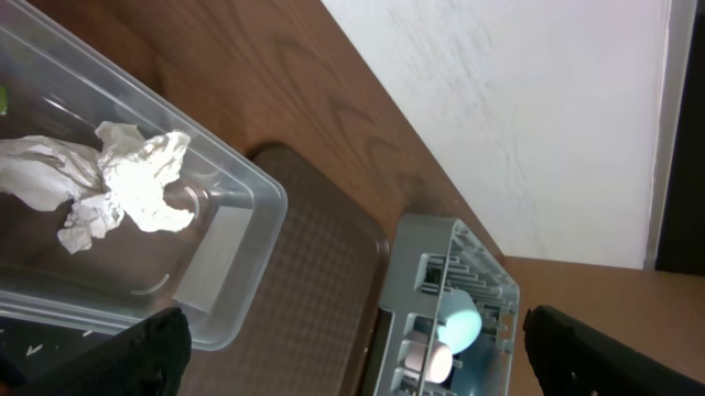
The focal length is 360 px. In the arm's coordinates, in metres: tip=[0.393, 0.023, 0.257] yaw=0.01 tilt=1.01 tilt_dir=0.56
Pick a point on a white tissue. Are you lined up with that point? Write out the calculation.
White tissue: pixel (55, 171)
Where the gripper would land if lowered straight down: (56, 243)
Offset right in the image ~ -0.010 m
Offset up in the image ~ 0.050 m
Image right, in the arm's axes = (cos(yaw), sin(yaw)) = (cos(0.01), sin(0.01)) = (1.000, 0.010)
Image up, in the arm's axes = (-sin(yaw), cos(yaw)) = (-0.010, 1.000)
Move = offset right * image right + offset up * image up = -0.010 * (1.000, 0.010) + 0.050 * (-0.010, 1.000) = (-0.011, 0.050) m
New position = tip + move = (0.393, 0.023) + (-0.011, 0.050) = (0.382, 0.073) m
Distance to move = sqrt((-0.011)**2 + 0.050**2) = 0.051 m
Lined up (within 0.02 m)? 0.051 >= 0.02, so no
